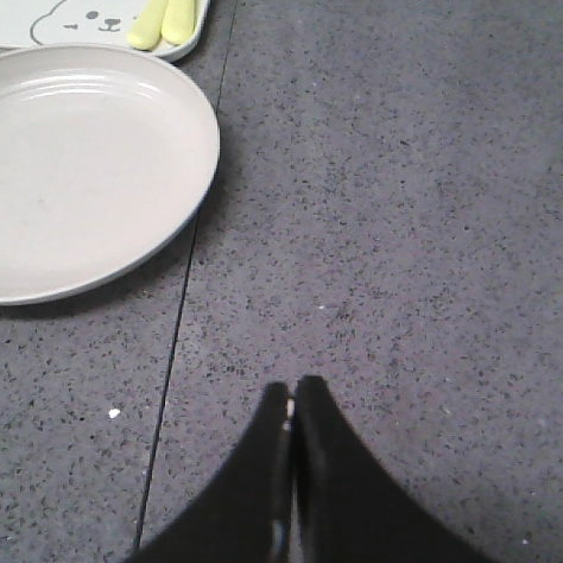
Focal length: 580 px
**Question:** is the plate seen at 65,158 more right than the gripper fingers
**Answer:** no

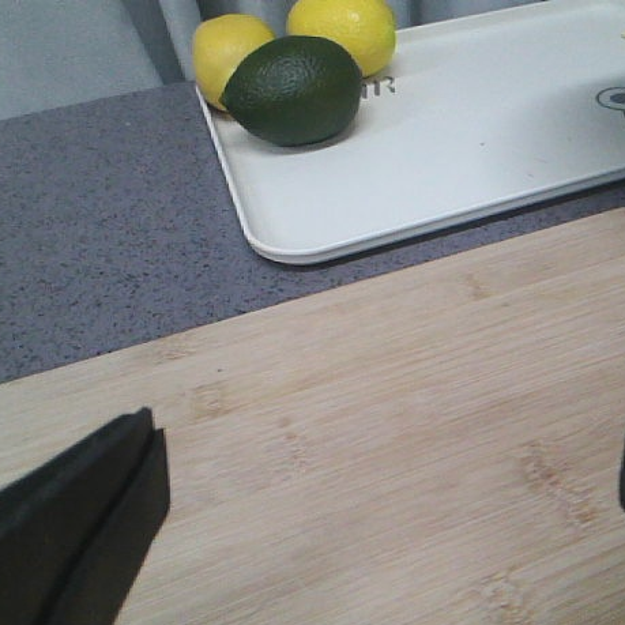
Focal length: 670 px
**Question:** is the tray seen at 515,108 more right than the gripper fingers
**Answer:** yes

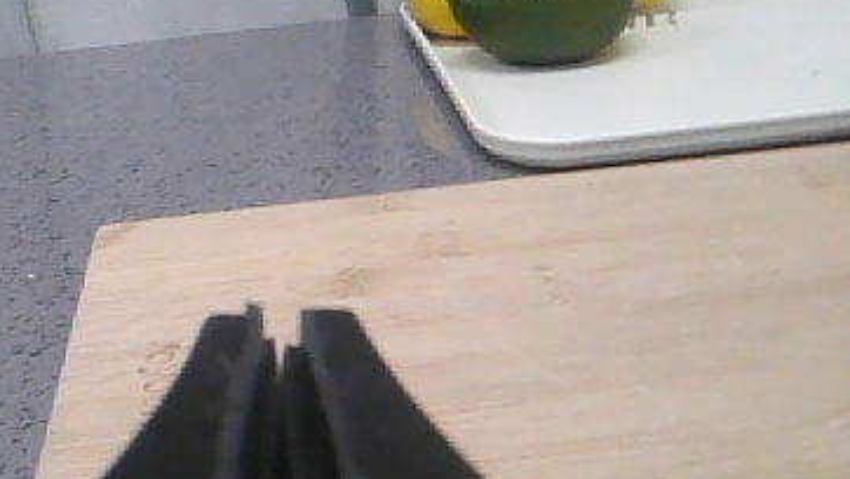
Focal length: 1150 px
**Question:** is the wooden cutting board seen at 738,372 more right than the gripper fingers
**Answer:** yes

